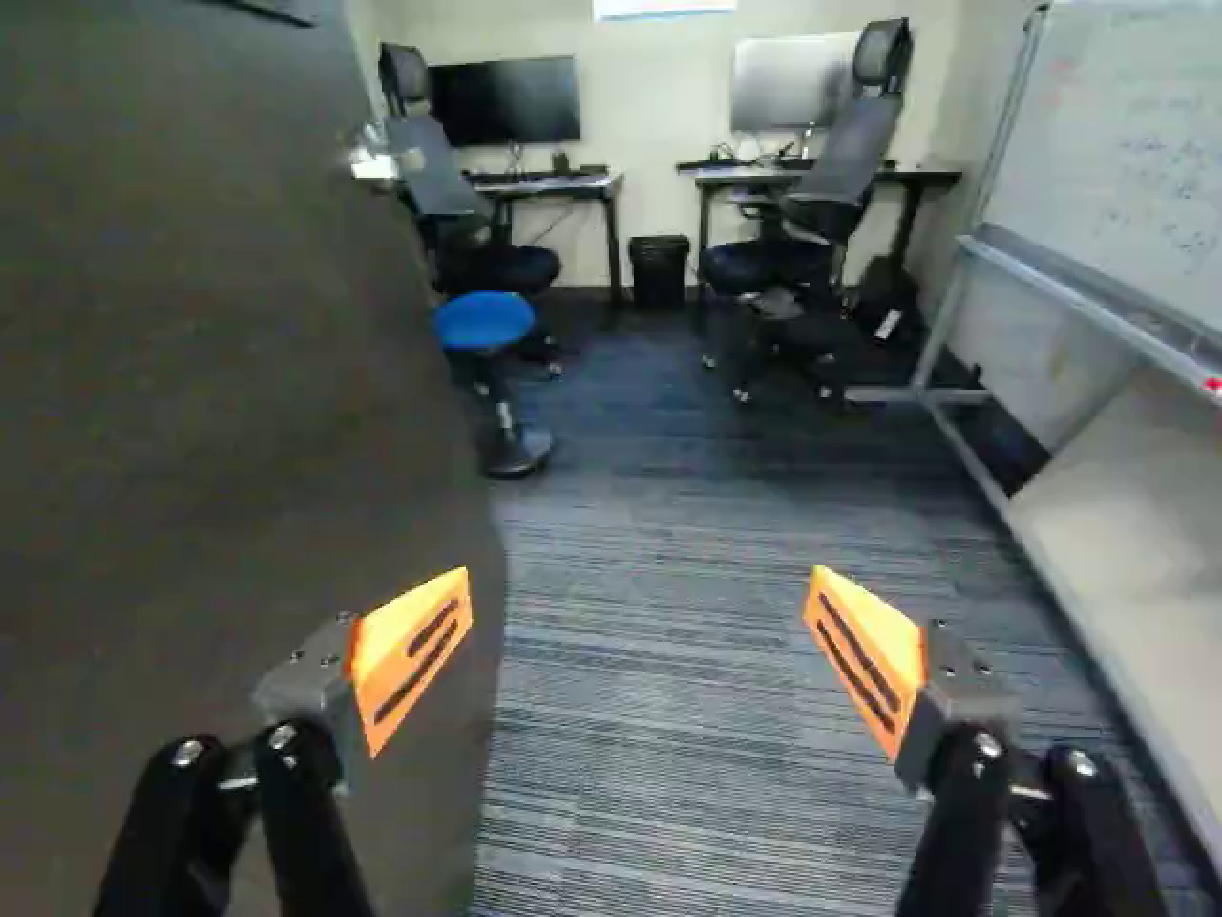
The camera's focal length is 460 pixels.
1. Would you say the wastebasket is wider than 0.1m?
Yes.
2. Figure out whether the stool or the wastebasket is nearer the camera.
The stool.
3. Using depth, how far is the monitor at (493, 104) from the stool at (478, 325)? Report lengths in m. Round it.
Approx. 1.9m.
